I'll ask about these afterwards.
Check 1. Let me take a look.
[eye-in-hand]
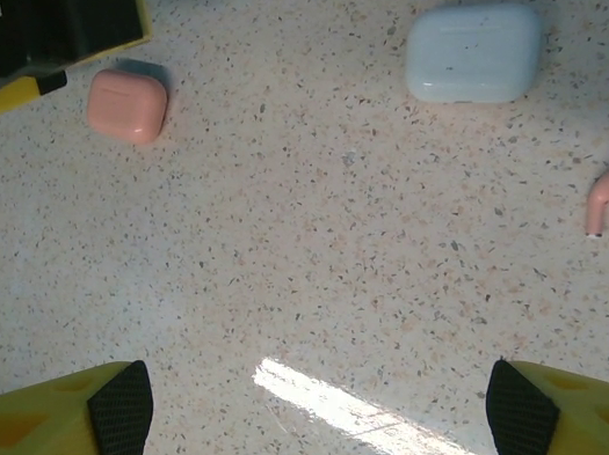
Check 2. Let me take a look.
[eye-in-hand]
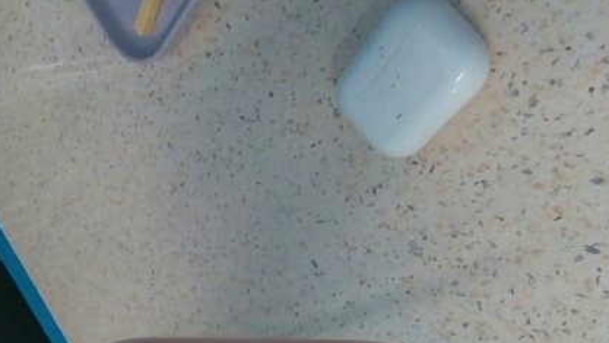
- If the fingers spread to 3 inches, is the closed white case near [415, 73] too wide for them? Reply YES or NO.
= NO
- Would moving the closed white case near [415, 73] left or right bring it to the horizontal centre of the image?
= left
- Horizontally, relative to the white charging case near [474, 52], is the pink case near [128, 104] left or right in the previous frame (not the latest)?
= left
